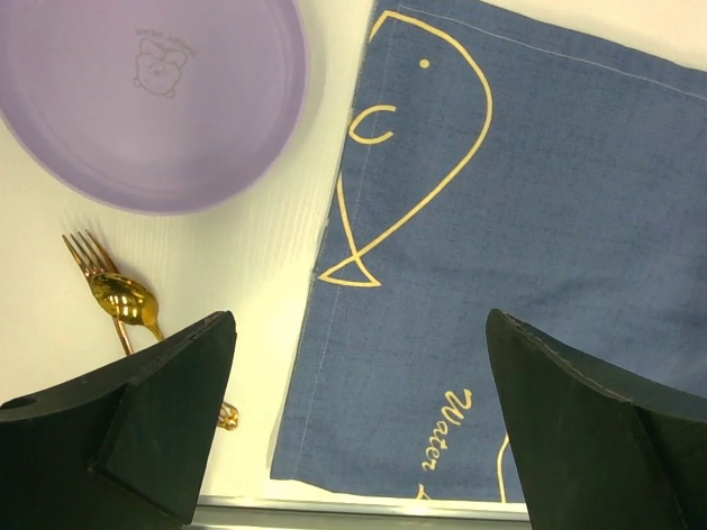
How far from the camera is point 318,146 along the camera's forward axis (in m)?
0.33

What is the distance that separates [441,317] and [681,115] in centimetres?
26.3

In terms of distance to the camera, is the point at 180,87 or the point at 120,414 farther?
the point at 180,87

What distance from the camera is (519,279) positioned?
0.37 meters

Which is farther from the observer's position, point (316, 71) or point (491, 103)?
point (491, 103)

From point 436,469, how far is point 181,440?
35.4cm

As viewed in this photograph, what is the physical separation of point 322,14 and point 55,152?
0.21 metres

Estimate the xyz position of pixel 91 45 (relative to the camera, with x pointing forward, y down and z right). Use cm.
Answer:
(29.1, -14.7, -17.5)

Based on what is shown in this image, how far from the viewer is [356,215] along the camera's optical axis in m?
0.34

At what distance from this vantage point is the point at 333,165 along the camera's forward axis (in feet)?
1.09

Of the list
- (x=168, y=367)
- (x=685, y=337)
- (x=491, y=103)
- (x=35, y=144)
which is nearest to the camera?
(x=168, y=367)

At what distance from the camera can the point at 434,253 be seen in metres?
0.36

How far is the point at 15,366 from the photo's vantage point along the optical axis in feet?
1.09

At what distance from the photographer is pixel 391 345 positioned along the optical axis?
36.9 cm

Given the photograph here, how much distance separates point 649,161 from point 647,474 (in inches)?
15.14

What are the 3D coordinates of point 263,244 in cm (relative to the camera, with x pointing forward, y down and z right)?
(33.8, -1.6, -6.9)

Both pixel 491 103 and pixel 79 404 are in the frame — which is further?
pixel 491 103

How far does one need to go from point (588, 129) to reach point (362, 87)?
188 mm

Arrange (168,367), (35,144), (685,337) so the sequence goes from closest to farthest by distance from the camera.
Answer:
(168,367), (35,144), (685,337)

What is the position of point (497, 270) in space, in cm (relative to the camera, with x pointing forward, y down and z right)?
(36.9, 0.4, 12.1)

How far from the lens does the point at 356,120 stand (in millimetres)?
326

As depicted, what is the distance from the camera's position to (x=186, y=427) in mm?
109

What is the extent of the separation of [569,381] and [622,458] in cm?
1.9
